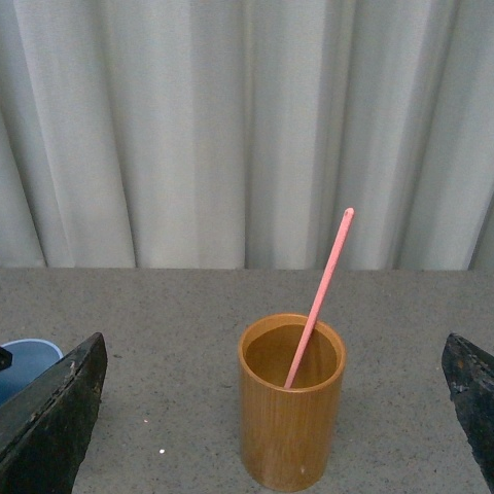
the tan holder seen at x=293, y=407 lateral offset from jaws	right by 1.3 inches
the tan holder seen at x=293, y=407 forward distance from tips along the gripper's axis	4.5 inches
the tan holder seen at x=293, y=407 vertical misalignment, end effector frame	down by 6.5 inches
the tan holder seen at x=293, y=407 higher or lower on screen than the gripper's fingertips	lower
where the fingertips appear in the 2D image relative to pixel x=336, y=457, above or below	above
